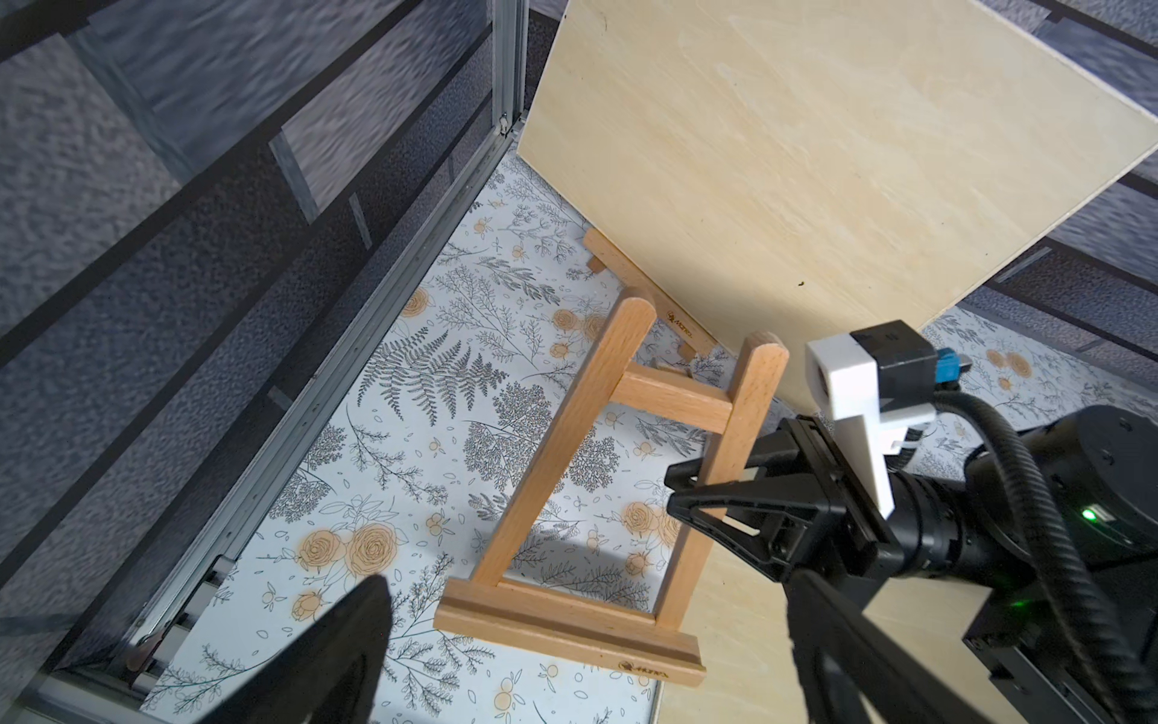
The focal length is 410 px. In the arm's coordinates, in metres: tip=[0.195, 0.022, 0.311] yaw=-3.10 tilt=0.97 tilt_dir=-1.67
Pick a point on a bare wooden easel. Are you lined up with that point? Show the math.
Bare wooden easel: at (496, 609)
Where the gripper would land if lowered vertically: (524, 590)
Gap right in the image ≈ -0.018 m
Gap up in the image ≈ -0.011 m
Image right, in the arm's axes = (cos(yaw), sin(yaw)) = (cos(-3.10), sin(-3.10)) = (-0.999, -0.042)
Image up, in the arm's axes = (-sin(yaw), cos(yaw)) = (0.042, -0.999)
Move = gap right × image right + gap up × image up = -0.018 × (-0.999, -0.042) + (-0.011) × (0.042, -0.999) = (0.018, 0.012) m
New position = tip + move = (0.195, 0.022) + (0.018, 0.012) = (0.213, 0.034) m
Length of the move = √(0.018² + 0.012²) = 0.022 m
Lined up (within 0.02 m)? 0.022 ≥ 0.02, so no
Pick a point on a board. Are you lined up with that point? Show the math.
Board: at (818, 159)
Where the gripper would land if lowered vertically: (524, 590)
Gap right in the image ≈ 0.220 m
Gap up in the image ≈ 0.299 m
Image right, in the arm's axes = (cos(yaw), sin(yaw)) = (cos(-3.10), sin(-3.10)) = (-0.999, -0.042)
Image up, in the arm's axes = (-sin(yaw), cos(yaw)) = (0.042, -0.999)
Move = gap right × image right + gap up × image up = 0.220 × (-0.999, -0.042) + 0.299 × (0.042, -0.999) = (-0.207, -0.308) m
New position = tip + move = (0.195, 0.022) + (-0.207, -0.308) = (-0.012, -0.286) m
Length of the move = √((-0.207)² + (-0.308)²) = 0.371 m
Lined up (within 0.02 m)? 0.371 ≥ 0.02, so no
